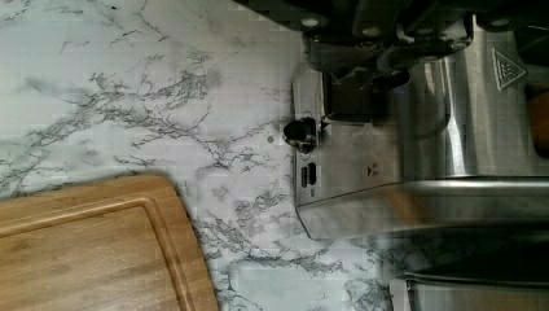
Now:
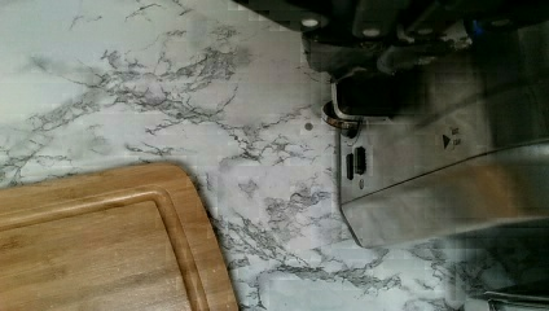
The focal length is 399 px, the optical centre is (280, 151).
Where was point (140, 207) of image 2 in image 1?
[131, 212]
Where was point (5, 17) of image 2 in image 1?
[0, 41]
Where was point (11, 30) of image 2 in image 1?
[6, 54]
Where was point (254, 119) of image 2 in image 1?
[224, 134]
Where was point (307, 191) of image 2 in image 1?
[269, 194]
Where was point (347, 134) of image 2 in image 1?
[302, 150]
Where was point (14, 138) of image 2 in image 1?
[15, 152]
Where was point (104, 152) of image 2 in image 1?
[96, 163]
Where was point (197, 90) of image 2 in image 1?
[175, 108]
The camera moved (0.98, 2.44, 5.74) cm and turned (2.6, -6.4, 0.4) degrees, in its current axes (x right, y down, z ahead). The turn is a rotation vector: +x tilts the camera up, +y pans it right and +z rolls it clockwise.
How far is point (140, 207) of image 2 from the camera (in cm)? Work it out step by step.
Same point in image 1: (131, 212)
Lens distortion: small
Without the rotation = (131, 212) rotated by (-2.6, 6.4, -0.4) degrees = (179, 229)
Shift in x = 179 - 140 = 39 px
Pixels from centre = 179 - 280 = -101 px
Depth = (focal length * move right - pixels from centre * move ahead) / shift = (399 * 0.98 - (-101) * 5.74) / 39 = (391.02 - (-579.74)) / 39 = 970.76 / 39 = 24.9 cm
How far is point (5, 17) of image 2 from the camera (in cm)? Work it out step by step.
Same point in image 1: (0, 41)
Lens distortion: small
Without the rotation = (0, 41) rotated by (-2.6, 6.4, -0.4) degrees = (64, 69)
Shift in x = 64 - 5 = 59 px
Pixels from centre = 64 - 280 = -216 px
Depth = (focal length * move right - pixels from centre * move ahead) / shift = (399 * 0.98 - (-216) * 5.74) / 59 = (391.02 - (-1239.84)) / 59 = 1630.86 / 59 = 27.6 cm
